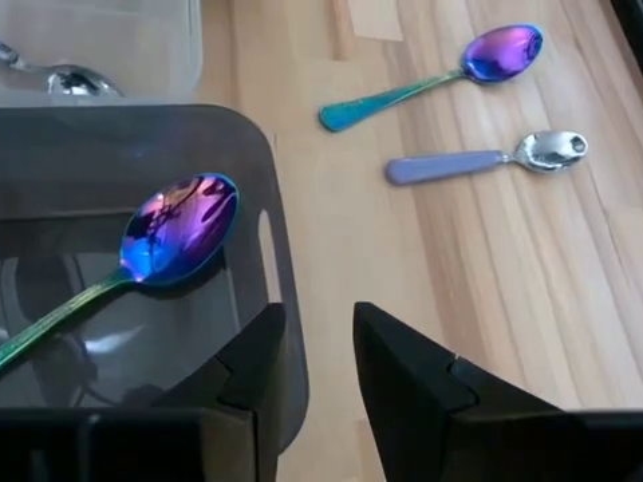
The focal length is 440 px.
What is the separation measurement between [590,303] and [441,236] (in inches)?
4.71

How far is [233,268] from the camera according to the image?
0.778ft

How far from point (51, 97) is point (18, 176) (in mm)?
54

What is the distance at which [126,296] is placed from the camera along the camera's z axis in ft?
0.70

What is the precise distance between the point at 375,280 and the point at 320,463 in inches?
4.18

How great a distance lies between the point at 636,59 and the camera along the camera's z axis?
442 millimetres

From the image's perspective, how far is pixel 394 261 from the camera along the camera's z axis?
10.87 inches

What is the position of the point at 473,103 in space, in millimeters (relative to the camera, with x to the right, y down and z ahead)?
(117, -107, 349)

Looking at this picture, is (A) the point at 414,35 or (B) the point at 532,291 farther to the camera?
(A) the point at 414,35

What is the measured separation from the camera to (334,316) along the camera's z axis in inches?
9.85

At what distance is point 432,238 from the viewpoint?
292mm

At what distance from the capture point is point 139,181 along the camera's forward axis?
0.705 ft

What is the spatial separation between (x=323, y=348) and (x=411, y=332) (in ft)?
0.52

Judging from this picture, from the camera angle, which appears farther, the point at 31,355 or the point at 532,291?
the point at 532,291

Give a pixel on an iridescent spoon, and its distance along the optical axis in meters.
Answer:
[178, 229], 0.194 meters

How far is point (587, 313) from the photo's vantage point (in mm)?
313

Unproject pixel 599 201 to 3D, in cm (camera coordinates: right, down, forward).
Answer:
(21.6, -3.1, 35.7)

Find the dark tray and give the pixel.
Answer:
[277,289]

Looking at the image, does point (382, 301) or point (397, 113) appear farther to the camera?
point (397, 113)
